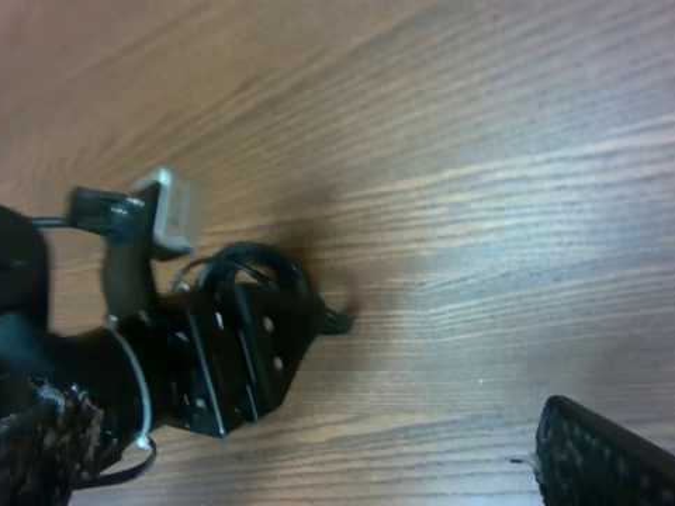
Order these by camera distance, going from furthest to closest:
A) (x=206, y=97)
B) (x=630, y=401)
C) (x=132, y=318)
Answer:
(x=206, y=97)
(x=630, y=401)
(x=132, y=318)

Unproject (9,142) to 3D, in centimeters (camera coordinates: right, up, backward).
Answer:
(-41.5, 14.0, -55.6)

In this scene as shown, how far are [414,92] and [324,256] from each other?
137 mm

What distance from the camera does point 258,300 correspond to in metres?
0.229

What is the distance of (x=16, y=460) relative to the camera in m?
0.072

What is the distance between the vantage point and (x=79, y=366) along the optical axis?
0.608 ft

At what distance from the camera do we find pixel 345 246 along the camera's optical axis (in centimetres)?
34.6

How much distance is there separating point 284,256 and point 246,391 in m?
0.158

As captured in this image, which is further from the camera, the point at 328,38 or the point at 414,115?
the point at 328,38

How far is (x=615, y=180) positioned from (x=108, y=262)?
0.943 ft

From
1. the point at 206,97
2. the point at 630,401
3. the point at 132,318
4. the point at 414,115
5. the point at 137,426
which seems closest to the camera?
the point at 137,426

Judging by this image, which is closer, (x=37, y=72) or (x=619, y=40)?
(x=619, y=40)

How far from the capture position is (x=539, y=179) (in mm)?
288

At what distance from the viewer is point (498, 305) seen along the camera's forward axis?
297 millimetres

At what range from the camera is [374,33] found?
0.340 metres

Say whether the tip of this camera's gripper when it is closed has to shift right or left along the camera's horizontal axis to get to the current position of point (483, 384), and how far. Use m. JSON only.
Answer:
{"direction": "right", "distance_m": 0.098}

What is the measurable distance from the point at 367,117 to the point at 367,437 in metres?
0.236

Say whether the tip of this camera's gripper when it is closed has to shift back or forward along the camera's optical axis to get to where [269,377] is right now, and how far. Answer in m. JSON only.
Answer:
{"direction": "forward", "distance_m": 0.129}

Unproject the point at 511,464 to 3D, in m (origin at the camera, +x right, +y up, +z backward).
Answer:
(0.109, -0.134, -0.291)

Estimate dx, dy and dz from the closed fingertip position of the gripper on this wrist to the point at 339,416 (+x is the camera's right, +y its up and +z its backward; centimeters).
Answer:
(0.5, -8.9, -24.9)

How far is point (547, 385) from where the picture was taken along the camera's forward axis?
11.15 inches

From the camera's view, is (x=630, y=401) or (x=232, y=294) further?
(x=630, y=401)

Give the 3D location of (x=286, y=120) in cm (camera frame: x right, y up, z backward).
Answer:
(-4.2, 10.9, -37.3)

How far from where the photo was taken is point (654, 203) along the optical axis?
0.262 metres

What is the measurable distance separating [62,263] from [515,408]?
47.8cm

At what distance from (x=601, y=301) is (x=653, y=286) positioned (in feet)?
0.089

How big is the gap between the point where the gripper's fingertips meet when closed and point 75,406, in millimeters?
50
